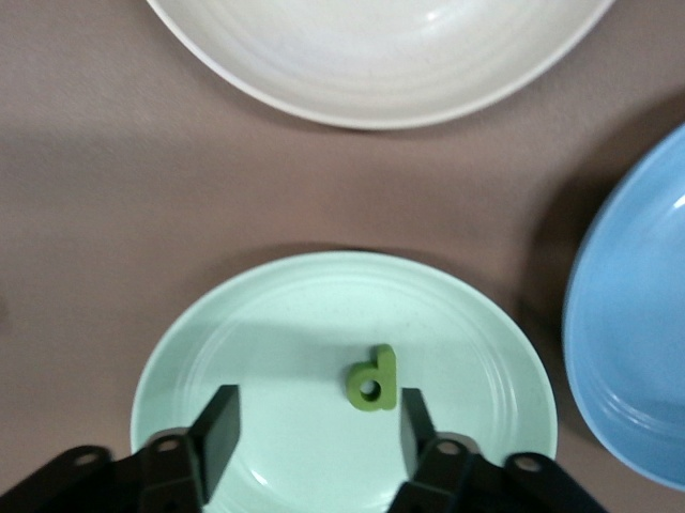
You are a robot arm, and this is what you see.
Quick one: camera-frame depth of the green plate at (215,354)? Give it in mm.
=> 196 millimetres
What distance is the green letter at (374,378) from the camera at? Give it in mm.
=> 191 millimetres
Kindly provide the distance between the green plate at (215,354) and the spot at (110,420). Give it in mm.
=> 76 millimetres
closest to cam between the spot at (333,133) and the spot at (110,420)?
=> the spot at (333,133)
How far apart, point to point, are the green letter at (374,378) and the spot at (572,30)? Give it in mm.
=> 161 millimetres
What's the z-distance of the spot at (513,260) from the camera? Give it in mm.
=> 193 millimetres
